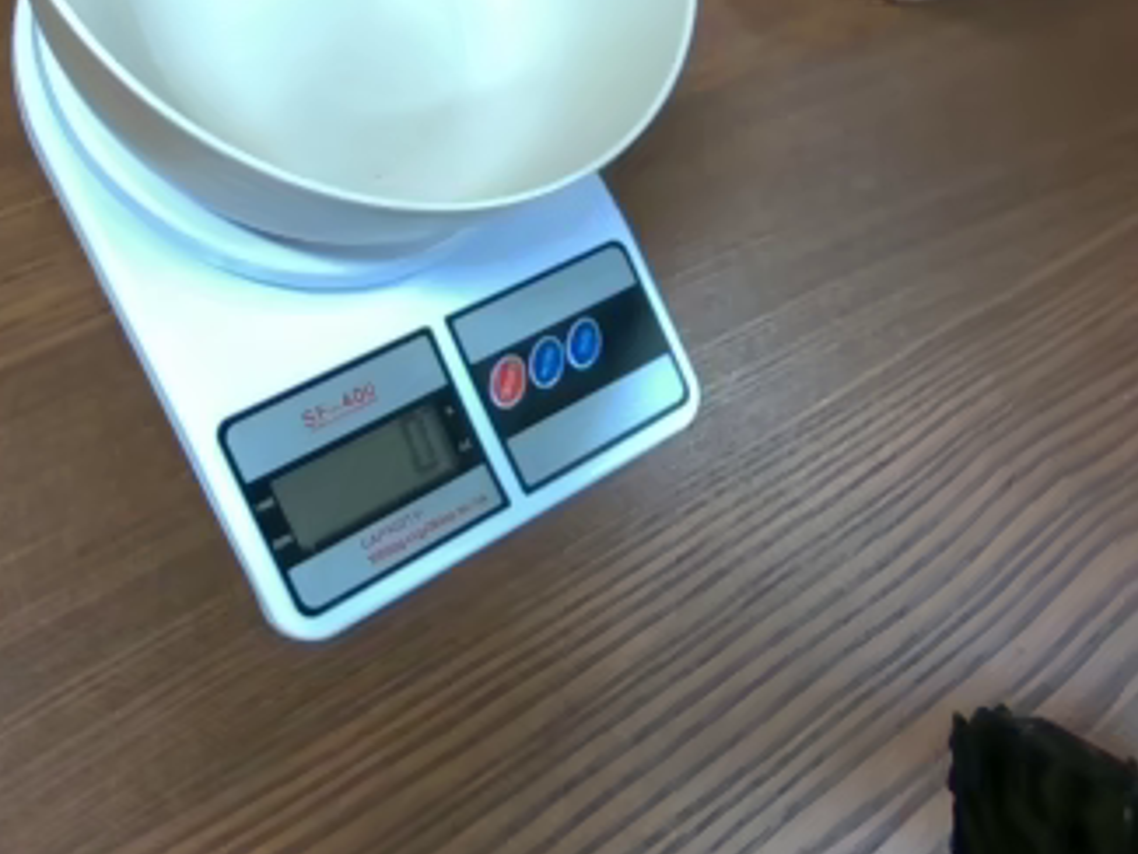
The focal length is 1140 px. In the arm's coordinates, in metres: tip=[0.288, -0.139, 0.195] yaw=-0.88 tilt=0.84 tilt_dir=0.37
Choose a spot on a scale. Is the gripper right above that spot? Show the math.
Scale: at (407, 390)
Where the gripper would land: (163, 743)
Offset right in the image ≈ 0.054 m
Offset up in the image ≈ 0.093 m
Image right, in the arm's axes = (cos(yaw), sin(yaw)) = (cos(-0.88), sin(-0.88)) = (0.637, -0.771)
Image up, in the arm's axes = (-sin(yaw), cos(yaw)) = (0.771, 0.637)
Move = offset right × image right + offset up × image up = 0.054 × (0.637, -0.771) + 0.093 × (0.771, 0.637) = (0.106, 0.018) m
Goal = tip + move = (0.288, -0.139) + (0.106, 0.018) = (0.394, -0.121) m
Distance to move = √(0.106² + 0.018²) = 0.108 m
Lined up (within 0.02 m)? 0.108 ≥ 0.02, so no
